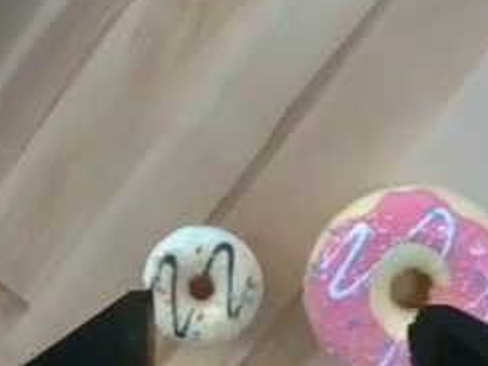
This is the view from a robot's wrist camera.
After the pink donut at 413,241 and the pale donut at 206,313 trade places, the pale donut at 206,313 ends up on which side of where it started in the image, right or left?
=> right
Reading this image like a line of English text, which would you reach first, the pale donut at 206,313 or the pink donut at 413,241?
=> the pale donut
